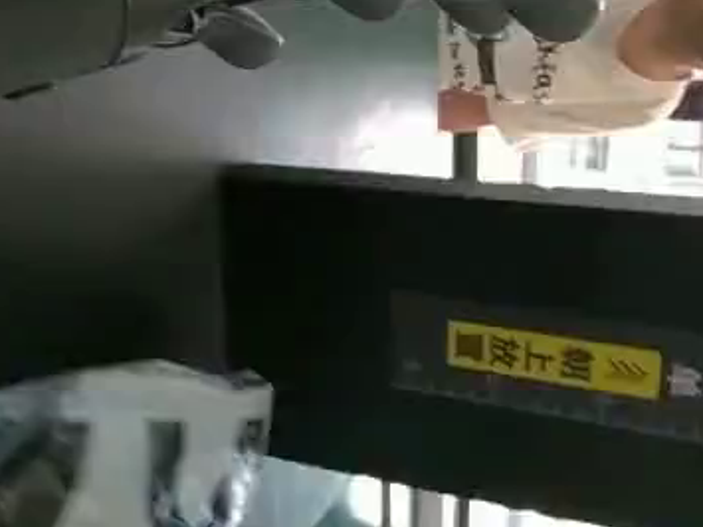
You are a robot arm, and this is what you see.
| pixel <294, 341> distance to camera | 0.42 m |
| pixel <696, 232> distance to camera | 0.33 m |
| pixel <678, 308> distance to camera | 0.34 m |
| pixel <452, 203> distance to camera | 0.37 m |
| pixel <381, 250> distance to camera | 0.39 m |
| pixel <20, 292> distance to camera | 0.31 m |
